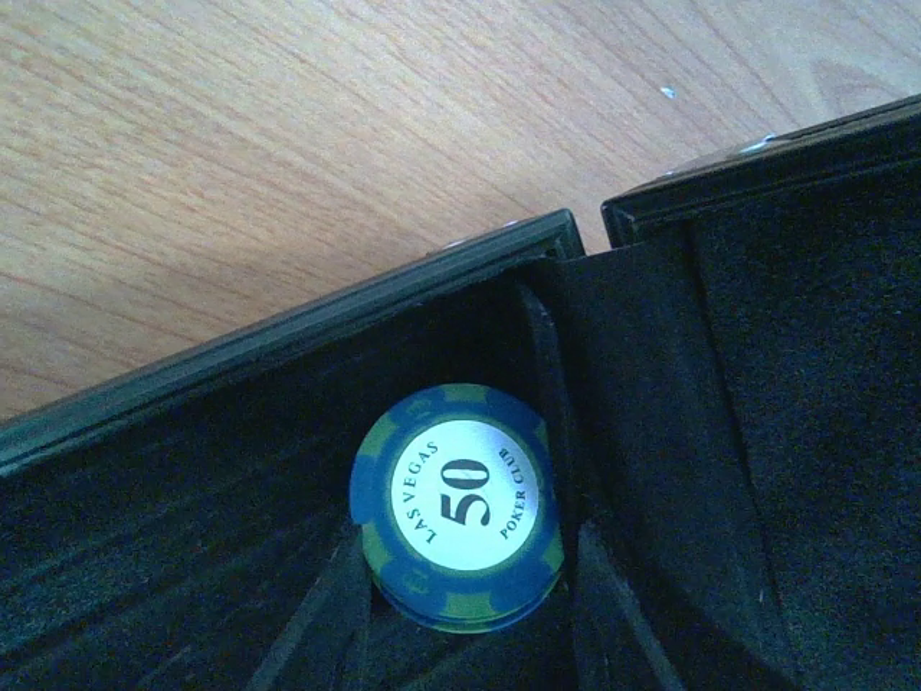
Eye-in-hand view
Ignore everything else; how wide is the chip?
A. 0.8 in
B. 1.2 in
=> B
